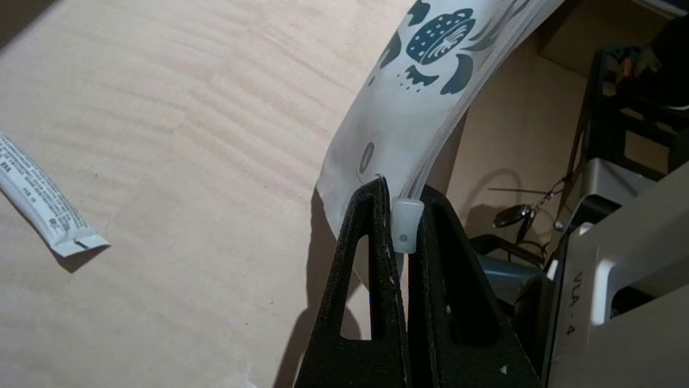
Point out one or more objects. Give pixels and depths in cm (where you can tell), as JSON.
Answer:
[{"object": "printed bag", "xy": [433, 80]}, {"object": "small translucent slider", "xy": [405, 220], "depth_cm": 11.0}, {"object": "pale wooden tabletop", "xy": [195, 162], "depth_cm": 20.8}]

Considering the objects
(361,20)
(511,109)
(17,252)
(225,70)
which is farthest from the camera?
(511,109)

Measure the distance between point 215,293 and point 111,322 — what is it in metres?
0.04

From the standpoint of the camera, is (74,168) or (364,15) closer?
(74,168)

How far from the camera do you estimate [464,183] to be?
3.972 feet

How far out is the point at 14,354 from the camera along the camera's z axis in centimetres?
15.6

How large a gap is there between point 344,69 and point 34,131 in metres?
0.14

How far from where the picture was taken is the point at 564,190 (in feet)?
1.78

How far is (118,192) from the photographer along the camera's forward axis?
0.19m

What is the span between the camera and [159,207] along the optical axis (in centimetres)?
19.3

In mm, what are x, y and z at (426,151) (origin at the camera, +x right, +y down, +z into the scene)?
(21, -11, 122)

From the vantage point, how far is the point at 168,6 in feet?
0.81

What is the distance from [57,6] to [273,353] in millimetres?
192

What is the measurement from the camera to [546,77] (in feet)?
4.88

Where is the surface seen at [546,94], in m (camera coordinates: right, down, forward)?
(0.617, -0.302, 1.454)

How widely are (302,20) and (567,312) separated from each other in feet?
1.10

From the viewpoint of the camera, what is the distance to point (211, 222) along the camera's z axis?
19.6 centimetres

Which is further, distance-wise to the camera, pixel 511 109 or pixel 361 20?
pixel 511 109
